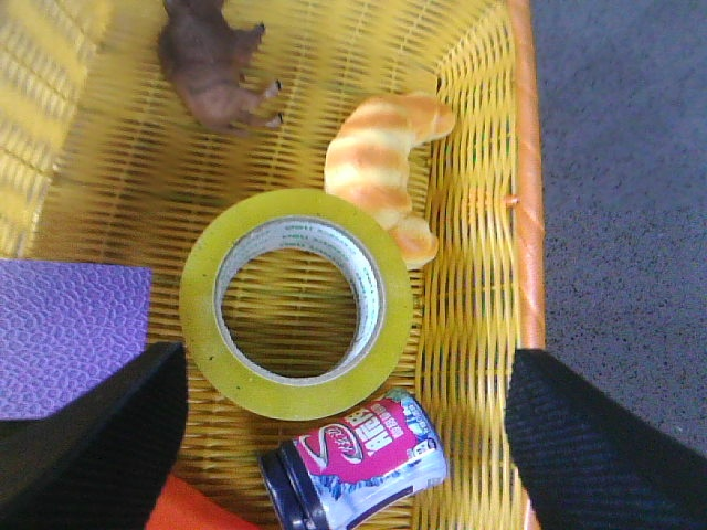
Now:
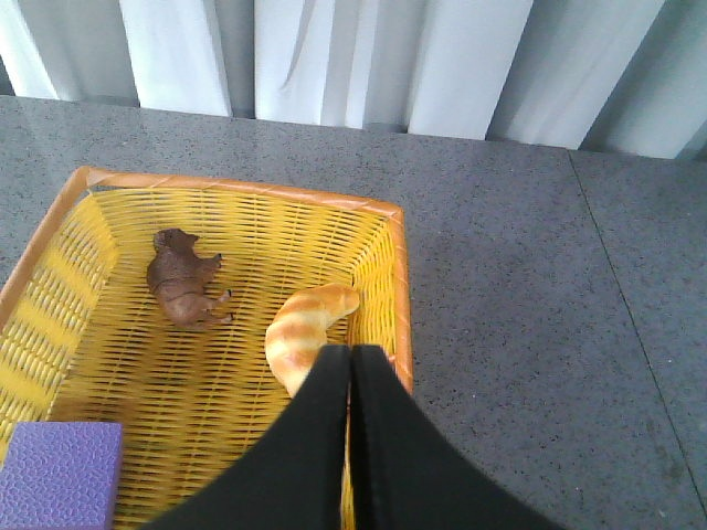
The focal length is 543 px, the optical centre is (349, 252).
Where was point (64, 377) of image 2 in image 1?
[50, 182]
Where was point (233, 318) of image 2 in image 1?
[282, 121]
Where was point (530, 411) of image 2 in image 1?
[637, 274]
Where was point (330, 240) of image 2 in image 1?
[416, 20]
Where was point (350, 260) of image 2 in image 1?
[438, 53]
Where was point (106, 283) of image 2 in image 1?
[97, 50]
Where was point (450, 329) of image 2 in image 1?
[553, 163]
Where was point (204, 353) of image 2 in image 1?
[244, 166]
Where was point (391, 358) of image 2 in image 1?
[510, 201]
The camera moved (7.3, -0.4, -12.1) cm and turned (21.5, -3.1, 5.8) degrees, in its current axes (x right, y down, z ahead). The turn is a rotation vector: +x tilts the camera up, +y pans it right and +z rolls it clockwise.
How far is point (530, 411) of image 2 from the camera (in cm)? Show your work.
In image 1: (637, 274)
Lens distortion: small
Corrected for the turn = (637, 274) rotated by (-21.5, 3.1, -5.8) degrees = (714, 460)
Parallax in x = 714 - 530 = 184 px
Pixels from centre = 714 - 349 = 365 px
Depth = (focal length * move right - pixels from centre * move ahead) / parallax = (543 * 7.3 - 365 * (-12.1)) / 184 = (3963.9 - (-4416.5)) / 184 = 8380.4 / 184 = 45.5 cm
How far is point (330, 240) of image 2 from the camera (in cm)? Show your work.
In image 1: (416, 20)
Lens distortion: small
Corrected for the turn = (416, 20) rotated by (-21.5, 3.1, -5.8) degrees = (427, 229)
Parallax in x = 427 - 330 = 97 px
Pixels from centre = 427 - 349 = 78 px
Depth = (focal length * move right - pixels from centre * move ahead) / parallax = (543 * 7.3 - 78 * (-12.1)) / 97 = (3963.9 - (-943.8)) / 97 = 4907.7 / 97 = 50.6 cm
